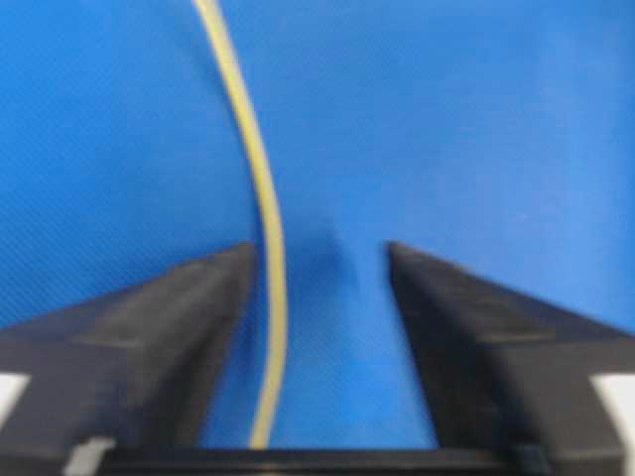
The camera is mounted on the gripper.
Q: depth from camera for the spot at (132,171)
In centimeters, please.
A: Roughly 13.0 cm from the viewpoint.
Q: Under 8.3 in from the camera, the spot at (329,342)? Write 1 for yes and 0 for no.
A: 1
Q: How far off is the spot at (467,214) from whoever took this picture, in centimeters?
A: Somewhere near 16.1 cm.
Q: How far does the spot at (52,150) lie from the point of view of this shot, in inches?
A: Estimated at 4.9 in.
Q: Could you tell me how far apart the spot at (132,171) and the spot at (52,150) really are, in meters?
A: Approximately 0.016 m.
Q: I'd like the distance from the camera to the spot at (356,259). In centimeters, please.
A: About 15.1 cm.
